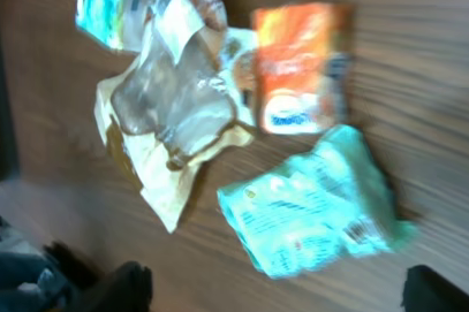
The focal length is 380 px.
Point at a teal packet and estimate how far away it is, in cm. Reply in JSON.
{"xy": [308, 214], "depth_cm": 23.6}
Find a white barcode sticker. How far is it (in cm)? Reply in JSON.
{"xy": [180, 22], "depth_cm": 24.9}
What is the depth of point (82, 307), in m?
0.065
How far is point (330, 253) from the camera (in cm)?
23.4
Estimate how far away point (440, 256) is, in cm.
21.8
